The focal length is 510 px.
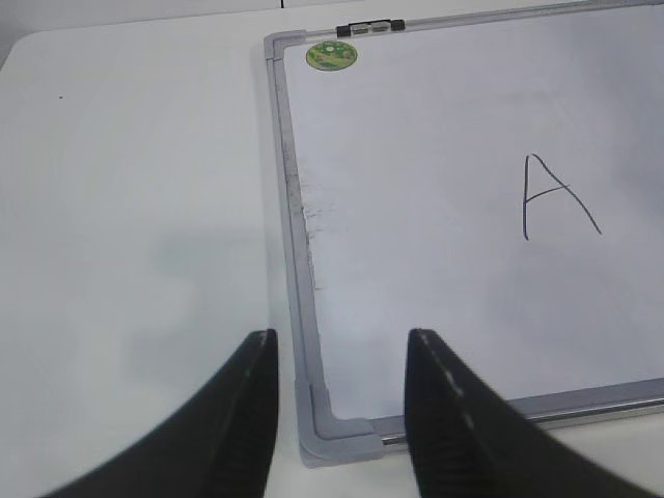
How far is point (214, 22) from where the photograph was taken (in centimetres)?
61.5

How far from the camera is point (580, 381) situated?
314 millimetres

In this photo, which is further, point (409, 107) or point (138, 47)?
point (138, 47)

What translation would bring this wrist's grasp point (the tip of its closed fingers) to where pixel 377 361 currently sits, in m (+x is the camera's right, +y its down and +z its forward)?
(0.026, 0.048, 0.209)

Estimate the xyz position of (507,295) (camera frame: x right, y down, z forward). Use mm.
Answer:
(122, 44, 355)

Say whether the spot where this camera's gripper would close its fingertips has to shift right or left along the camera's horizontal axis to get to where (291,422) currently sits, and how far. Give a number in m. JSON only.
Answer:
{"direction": "left", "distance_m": 0.028}

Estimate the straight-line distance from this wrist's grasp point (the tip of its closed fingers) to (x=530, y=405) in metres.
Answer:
0.229

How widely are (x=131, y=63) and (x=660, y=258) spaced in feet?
1.766

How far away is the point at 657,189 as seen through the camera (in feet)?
1.348

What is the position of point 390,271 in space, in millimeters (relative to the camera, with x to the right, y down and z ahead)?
(43, 29, 373)

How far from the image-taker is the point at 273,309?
1.184ft

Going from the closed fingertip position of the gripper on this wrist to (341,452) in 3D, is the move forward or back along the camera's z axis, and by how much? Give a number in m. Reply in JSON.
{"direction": "forward", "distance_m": 0.171}

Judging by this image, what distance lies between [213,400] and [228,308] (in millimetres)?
285

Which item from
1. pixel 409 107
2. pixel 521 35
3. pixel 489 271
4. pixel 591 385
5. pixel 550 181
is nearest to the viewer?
pixel 591 385

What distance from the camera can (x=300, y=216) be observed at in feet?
1.351

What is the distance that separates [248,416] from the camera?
0.087m

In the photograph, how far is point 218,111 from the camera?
50.7 centimetres

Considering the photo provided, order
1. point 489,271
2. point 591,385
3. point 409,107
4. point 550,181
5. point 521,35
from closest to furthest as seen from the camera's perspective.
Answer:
point 591,385, point 489,271, point 550,181, point 409,107, point 521,35

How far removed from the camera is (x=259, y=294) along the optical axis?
37.0 cm

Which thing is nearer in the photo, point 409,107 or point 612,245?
point 612,245

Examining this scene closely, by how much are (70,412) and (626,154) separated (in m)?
0.464

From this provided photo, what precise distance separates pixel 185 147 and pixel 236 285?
0.549 feet

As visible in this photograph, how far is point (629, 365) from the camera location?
32.0 centimetres

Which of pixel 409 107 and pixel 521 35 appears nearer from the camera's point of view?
pixel 409 107

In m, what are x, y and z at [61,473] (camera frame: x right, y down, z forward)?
(-0.157, 0.140, 0.298)

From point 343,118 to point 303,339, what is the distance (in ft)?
0.763
